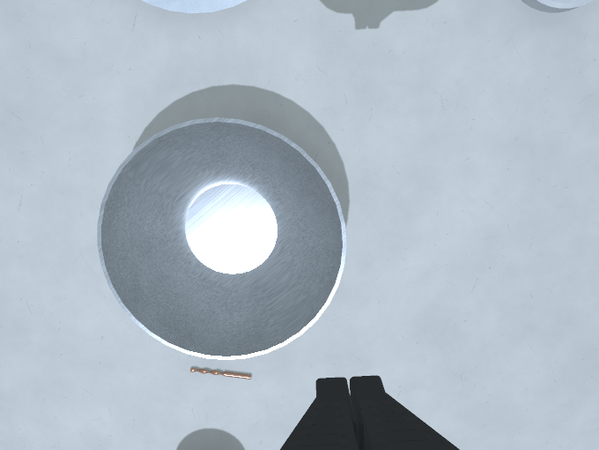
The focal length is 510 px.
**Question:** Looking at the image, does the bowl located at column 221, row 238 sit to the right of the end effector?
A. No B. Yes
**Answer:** A

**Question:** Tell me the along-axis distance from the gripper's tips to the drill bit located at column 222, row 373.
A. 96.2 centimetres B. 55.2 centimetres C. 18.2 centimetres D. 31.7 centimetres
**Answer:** D

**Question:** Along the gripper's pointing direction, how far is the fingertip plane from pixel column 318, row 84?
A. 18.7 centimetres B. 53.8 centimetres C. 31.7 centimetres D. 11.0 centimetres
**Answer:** C

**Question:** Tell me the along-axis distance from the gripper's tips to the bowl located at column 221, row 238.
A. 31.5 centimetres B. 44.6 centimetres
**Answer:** A

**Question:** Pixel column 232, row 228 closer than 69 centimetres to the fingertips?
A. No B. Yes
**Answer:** B

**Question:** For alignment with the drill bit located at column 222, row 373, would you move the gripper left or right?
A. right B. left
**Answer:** B

